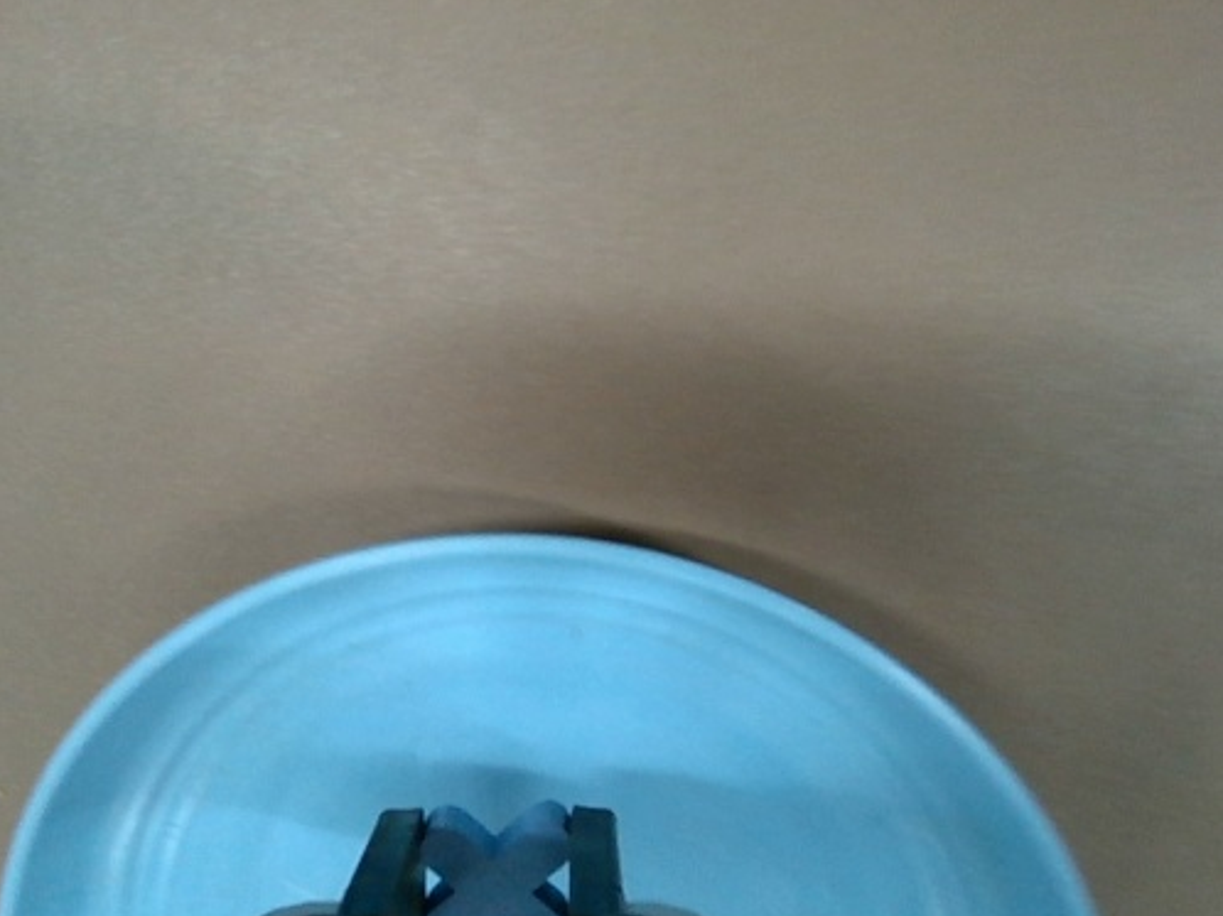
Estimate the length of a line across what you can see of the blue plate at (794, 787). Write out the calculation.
True size ≈ 16.5 cm
Edges: (64, 742), (1067, 855)
Apparent size = √((1067 − 64)² + (855 − 742)²) = 1009 px
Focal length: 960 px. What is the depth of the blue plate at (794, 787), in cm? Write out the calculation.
Depth = focal length × true size ÷ apparent size = 960 × 16.5 ÷ 1009 = 15.7 cm
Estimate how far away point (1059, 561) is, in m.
0.165
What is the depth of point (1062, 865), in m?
0.148
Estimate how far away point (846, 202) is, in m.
0.154
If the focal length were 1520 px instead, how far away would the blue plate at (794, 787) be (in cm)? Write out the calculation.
Depth = focal length × true size ÷ apparent size = 1520 × 16.5 ÷ 1009 = 24.9 cm
